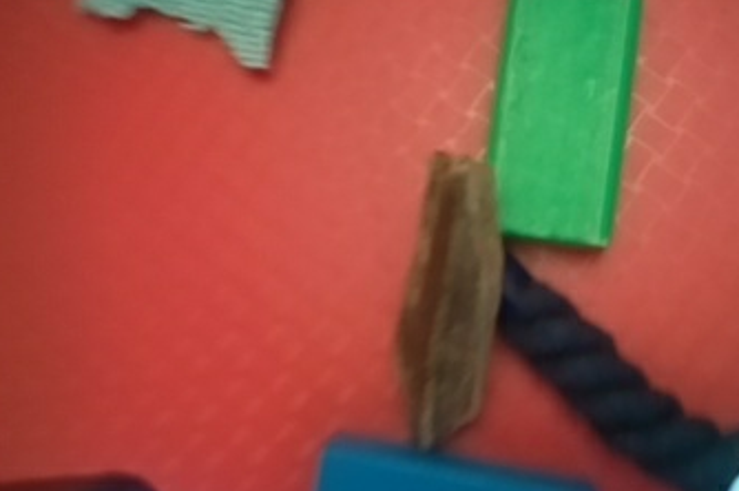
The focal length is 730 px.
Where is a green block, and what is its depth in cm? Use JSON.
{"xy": [574, 21], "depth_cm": 16.1}
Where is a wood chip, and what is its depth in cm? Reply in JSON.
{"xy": [454, 281], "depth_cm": 15.6}
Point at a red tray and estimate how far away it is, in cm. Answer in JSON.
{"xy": [100, 248], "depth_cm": 17.7}
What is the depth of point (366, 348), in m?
0.170
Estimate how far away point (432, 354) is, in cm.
15.8
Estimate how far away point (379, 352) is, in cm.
17.0
